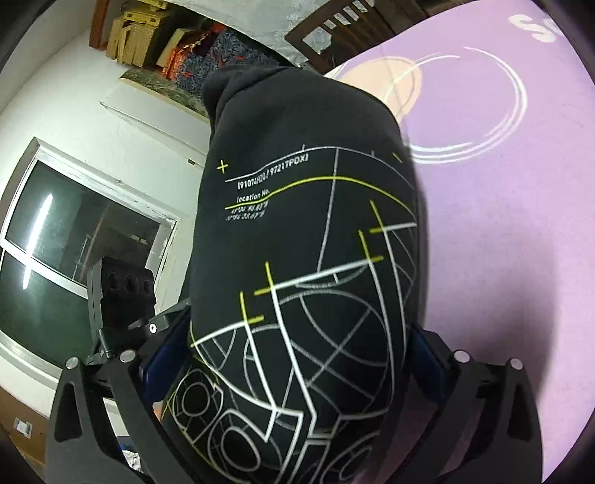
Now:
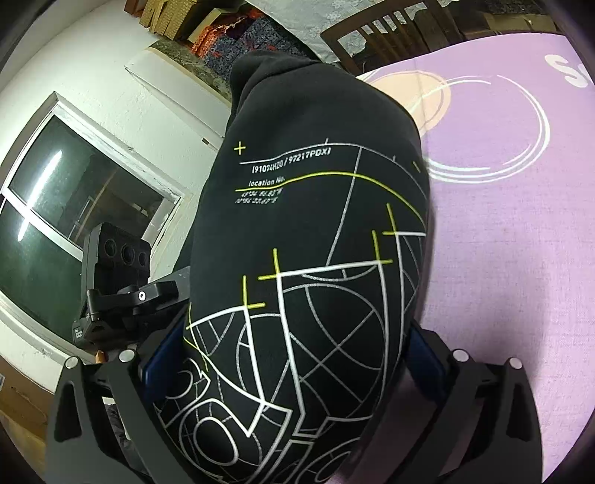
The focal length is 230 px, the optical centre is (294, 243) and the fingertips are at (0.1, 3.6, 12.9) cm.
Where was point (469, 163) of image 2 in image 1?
[450, 141]
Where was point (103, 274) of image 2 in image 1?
[109, 308]
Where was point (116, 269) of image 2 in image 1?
[122, 302]
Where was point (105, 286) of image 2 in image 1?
[114, 320]
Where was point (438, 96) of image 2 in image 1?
[410, 79]
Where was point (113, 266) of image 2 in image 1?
[119, 298]
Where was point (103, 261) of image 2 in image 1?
[108, 295]
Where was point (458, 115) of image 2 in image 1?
[432, 95]
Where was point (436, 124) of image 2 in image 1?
[411, 108]
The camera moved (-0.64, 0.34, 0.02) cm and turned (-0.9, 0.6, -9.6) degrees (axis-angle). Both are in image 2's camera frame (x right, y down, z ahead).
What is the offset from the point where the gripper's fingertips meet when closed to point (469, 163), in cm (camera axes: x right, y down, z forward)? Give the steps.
Same point in image 1: (450, 141)
Lens distortion: too large to triangulate
Depth ≈ 11.4 cm
Right of the camera ≈ 11.8 cm
Down from the camera ≈ -5.4 cm
Offset = (right, down, depth) - fingertips = (11.8, -5.4, 11.4) - (0.1, 3.6, 12.9) = (11.7, -9.0, -1.5) cm
Between the fingers? no
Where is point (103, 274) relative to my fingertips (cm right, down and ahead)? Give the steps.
Same point in image 1: (109, 308)
Lens distortion: too large to triangulate
Depth ≈ 14.3 cm
Right of the camera ≈ -16.3 cm
Down from the camera ≈ 2.6 cm
Offset = (right, down, depth) - fingertips = (-16.3, 2.6, 14.3) - (0.1, 3.6, 12.9) = (-16.4, -1.0, 1.4) cm
Between the fingers? no
